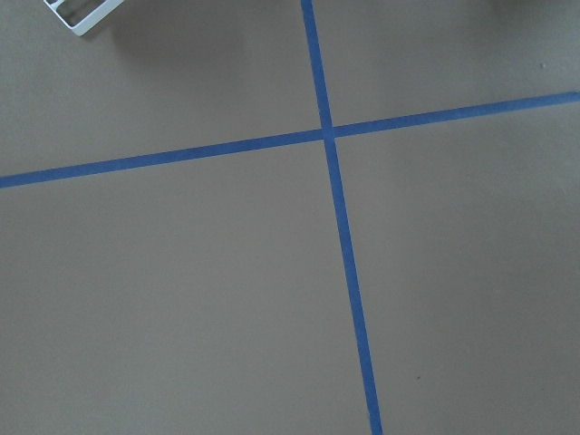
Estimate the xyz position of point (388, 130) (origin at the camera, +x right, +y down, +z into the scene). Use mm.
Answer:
(88, -80, 377)

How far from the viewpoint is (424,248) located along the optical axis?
376 mm

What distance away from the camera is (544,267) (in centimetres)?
37.8

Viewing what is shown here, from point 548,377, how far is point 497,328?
0.211 ft

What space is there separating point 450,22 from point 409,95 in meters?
0.078

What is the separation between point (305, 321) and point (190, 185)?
157 mm

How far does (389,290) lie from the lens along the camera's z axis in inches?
14.73

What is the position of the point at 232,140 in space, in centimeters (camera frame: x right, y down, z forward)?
(-5.1, -7.0, 37.3)

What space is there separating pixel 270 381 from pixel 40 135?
296 millimetres

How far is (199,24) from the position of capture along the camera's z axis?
375mm

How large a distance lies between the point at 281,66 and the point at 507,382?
0.347 m

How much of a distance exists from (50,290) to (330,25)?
0.340 meters

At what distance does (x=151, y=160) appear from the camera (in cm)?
37.1

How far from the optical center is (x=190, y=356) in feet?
1.208

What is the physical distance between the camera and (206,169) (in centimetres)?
37.2

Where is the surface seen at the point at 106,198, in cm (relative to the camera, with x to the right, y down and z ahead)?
(-16.1, -1.8, 36.9)

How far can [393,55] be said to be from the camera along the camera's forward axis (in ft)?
1.244

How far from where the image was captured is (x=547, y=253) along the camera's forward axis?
1.243 ft
